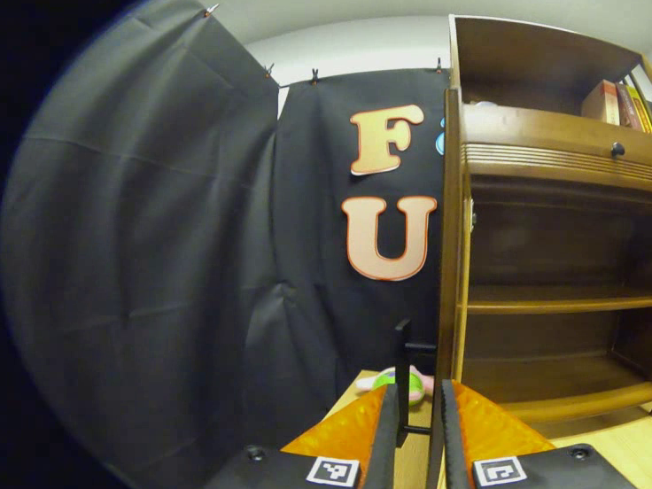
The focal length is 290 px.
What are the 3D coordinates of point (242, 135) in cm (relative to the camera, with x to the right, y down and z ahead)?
(-31.0, -40.5, 87.7)

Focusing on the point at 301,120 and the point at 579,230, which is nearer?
the point at 579,230

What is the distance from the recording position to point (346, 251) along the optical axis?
101.6cm

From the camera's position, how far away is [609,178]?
0.276 metres

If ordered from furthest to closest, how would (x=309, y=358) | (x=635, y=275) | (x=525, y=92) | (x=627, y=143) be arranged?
1. (x=309, y=358)
2. (x=525, y=92)
3. (x=635, y=275)
4. (x=627, y=143)

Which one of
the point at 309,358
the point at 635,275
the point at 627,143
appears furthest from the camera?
the point at 309,358

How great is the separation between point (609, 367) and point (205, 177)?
1317 millimetres

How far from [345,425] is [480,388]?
64.9 centimetres

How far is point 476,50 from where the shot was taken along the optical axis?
0.580m

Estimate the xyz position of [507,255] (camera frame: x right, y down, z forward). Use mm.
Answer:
(469, 31, 630)

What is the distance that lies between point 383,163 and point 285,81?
32.90 inches

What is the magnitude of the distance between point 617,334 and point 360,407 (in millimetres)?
960

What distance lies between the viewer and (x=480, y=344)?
0.679m

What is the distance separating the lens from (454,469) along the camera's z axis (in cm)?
5.1

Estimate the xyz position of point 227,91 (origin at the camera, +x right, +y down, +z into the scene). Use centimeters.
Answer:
(-38.2, -56.5, 79.1)

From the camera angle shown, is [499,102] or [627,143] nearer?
[627,143]

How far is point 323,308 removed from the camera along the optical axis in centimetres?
106.3

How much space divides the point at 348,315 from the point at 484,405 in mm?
968

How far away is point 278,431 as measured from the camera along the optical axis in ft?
2.642

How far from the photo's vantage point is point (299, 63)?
1.312 meters

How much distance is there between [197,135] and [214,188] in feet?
0.607

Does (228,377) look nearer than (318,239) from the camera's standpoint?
Yes

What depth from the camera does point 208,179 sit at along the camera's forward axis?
2.465 ft
